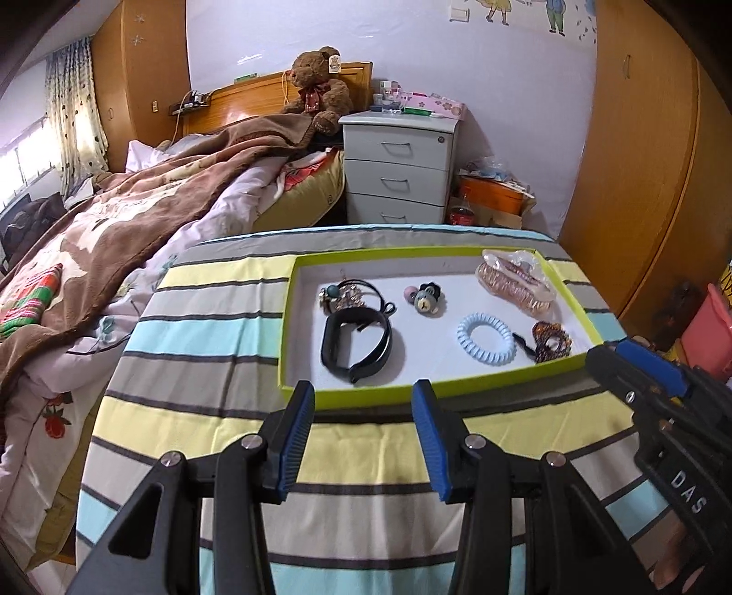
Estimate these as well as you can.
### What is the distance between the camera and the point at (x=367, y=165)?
Somewhere near 91.2 cm.

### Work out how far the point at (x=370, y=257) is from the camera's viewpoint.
Roughly 27.9 cm.

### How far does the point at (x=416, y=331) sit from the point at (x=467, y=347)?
Close to 4.6 cm.

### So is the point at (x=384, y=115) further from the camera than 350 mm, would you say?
yes

